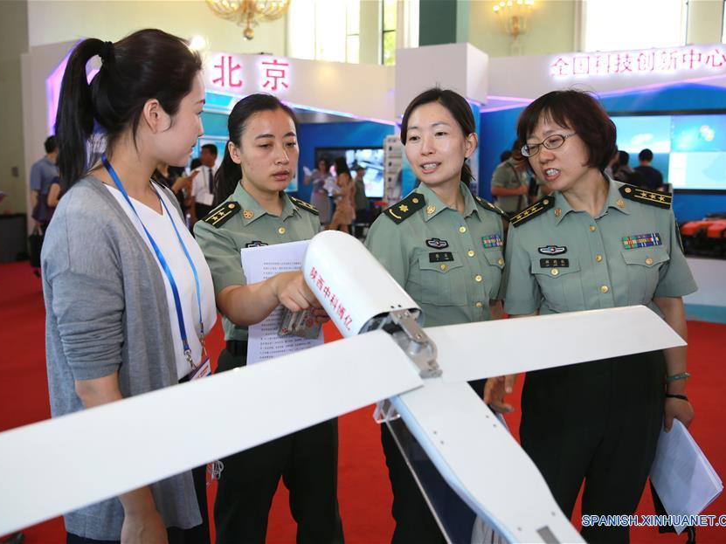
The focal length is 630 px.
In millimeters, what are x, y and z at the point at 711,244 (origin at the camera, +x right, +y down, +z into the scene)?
(3036, -243, 5469)

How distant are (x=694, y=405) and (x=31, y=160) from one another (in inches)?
338

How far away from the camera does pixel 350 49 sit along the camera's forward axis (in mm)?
12432

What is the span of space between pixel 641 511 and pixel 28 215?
918cm

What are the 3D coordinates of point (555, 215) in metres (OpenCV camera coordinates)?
(0.46, -0.14, 1.52)

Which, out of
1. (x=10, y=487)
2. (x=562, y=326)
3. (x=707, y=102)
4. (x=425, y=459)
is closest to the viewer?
(x=10, y=487)

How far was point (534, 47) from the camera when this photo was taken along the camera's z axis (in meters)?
10.7

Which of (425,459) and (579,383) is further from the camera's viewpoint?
(579,383)

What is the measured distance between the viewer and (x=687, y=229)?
223 inches

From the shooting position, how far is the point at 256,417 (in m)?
0.63

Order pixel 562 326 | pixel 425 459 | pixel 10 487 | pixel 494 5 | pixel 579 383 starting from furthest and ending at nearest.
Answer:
pixel 494 5 > pixel 579 383 > pixel 562 326 > pixel 425 459 > pixel 10 487

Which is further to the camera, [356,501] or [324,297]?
[356,501]

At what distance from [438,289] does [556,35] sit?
404 inches

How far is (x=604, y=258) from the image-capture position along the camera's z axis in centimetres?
147

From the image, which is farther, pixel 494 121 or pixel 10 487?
pixel 494 121

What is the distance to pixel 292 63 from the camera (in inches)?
335

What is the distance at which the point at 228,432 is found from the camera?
62cm

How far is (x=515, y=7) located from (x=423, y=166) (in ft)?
33.8

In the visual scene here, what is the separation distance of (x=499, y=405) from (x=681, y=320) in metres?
0.54

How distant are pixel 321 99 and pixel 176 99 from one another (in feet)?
26.3

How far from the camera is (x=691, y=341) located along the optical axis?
4334 millimetres

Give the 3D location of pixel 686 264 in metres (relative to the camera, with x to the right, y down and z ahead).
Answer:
(0.80, -0.02, 1.55)

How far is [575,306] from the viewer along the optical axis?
1.47 meters
